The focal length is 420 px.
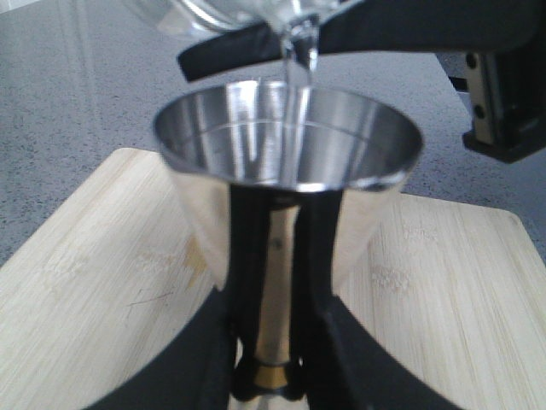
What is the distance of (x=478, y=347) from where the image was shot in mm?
191

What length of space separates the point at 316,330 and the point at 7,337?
0.143m

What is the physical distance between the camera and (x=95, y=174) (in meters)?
0.269

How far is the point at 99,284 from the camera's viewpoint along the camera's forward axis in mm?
197

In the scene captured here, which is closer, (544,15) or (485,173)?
(544,15)

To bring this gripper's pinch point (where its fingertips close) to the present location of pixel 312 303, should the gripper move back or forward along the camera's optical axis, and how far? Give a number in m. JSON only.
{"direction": "back", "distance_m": 0.039}

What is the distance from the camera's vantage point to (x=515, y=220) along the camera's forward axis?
0.276m

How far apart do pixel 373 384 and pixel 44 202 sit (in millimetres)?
258

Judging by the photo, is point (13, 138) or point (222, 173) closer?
point (222, 173)

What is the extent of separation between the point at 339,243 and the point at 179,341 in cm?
3.9

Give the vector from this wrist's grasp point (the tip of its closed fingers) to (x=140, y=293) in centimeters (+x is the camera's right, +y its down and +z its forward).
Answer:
(-6.1, 1.6, 7.9)

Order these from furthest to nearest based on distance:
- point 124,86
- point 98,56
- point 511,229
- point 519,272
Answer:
point 98,56, point 124,86, point 511,229, point 519,272

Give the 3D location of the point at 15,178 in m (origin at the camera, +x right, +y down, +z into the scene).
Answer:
(-0.174, -0.006, 0.287)

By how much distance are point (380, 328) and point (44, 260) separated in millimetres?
163

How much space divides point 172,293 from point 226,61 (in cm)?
14.1

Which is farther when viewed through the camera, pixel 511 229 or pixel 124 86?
pixel 124 86

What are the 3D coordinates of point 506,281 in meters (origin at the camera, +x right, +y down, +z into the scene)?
(0.125, 0.050, 0.228)

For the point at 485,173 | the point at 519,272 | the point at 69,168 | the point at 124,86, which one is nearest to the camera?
the point at 519,272

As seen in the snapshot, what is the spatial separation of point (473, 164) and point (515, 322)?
19.6cm

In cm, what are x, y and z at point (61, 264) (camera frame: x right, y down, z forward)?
(-10.2, 3.7, 20.4)

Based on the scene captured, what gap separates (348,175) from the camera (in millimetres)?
87

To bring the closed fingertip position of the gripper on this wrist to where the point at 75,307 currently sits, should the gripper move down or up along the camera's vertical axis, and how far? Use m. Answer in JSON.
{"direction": "down", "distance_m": 0.019}

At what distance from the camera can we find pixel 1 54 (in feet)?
1.536

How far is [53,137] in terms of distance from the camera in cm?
33.6

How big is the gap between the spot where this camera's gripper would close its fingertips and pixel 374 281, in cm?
11.5

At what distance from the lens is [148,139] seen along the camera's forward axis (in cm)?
34.9

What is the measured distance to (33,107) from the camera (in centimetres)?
37.4
